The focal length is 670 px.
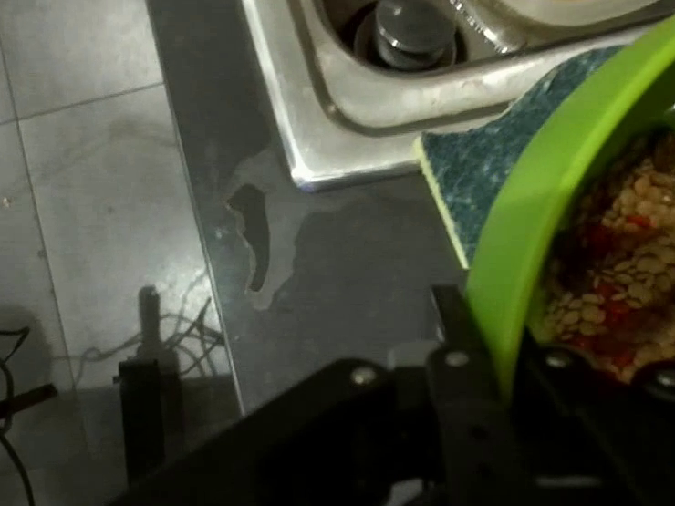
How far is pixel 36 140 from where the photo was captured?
3.904ft

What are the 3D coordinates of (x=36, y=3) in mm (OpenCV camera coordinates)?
(-532, -443, 1206)

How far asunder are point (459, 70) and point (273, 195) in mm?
108

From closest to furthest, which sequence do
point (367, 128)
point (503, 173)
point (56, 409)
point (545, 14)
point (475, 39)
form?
point (503, 173), point (367, 128), point (545, 14), point (475, 39), point (56, 409)

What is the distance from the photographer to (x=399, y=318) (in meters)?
0.316

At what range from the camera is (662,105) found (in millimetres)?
184

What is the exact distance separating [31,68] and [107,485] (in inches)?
29.19

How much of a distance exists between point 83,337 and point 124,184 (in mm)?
277

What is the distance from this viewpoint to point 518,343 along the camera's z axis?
131 mm

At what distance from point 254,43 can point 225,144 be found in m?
0.051

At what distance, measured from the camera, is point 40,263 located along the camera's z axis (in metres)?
1.179

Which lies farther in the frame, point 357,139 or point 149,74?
point 149,74

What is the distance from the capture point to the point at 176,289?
1178mm

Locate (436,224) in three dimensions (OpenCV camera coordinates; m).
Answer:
(0.047, -0.013, 0.319)

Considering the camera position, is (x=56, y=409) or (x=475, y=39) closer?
(x=475, y=39)

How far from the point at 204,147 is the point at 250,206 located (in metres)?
0.036

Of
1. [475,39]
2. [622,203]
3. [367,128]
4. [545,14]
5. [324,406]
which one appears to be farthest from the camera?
[475,39]

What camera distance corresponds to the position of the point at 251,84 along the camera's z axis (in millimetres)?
325

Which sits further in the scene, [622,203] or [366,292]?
[366,292]

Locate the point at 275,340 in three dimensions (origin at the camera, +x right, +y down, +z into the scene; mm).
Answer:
(-29, 41, 316)

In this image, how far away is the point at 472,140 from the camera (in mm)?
298

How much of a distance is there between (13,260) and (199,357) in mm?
366

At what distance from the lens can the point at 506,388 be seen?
128mm
